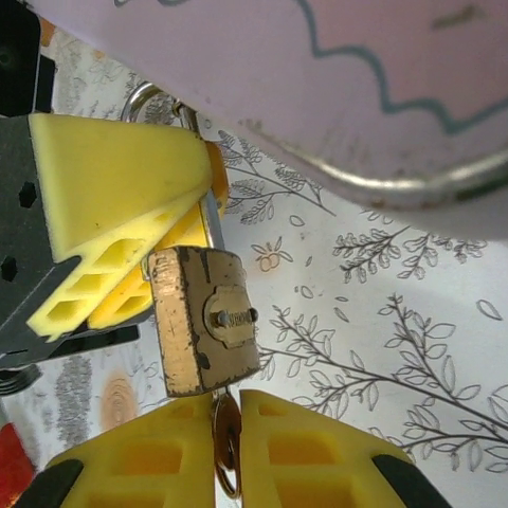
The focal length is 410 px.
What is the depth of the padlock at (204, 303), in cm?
7.1
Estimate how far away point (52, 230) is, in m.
0.09
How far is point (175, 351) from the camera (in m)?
0.07
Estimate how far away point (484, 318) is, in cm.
9.1
